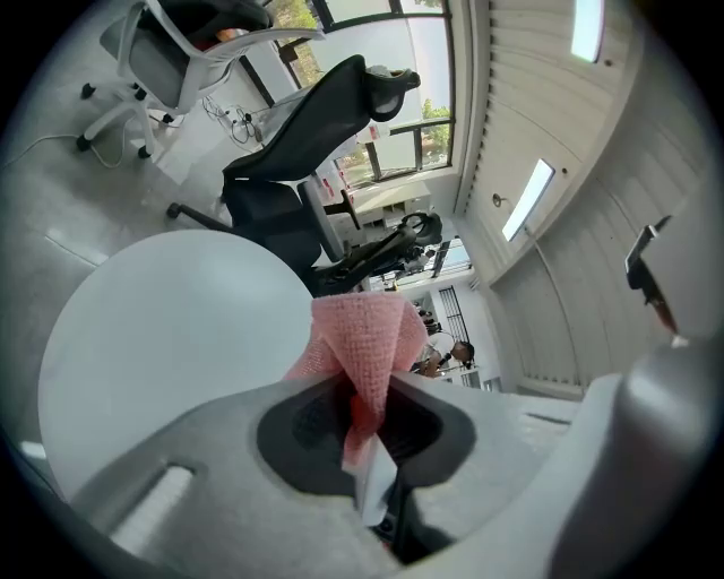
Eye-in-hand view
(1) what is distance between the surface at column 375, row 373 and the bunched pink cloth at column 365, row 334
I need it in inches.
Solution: Roughly 0.9 inches.
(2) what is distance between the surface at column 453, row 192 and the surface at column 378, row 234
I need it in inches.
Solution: Roughly 72.3 inches.
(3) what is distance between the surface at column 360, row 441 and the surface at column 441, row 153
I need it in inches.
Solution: Roughly 152.6 inches.
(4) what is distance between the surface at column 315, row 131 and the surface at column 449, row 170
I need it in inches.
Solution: Roughly 132.1 inches.
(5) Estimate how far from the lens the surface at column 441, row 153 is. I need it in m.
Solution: 2.527 metres.
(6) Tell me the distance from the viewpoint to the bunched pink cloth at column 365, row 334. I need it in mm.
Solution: Roughly 79 millimetres from the viewpoint.
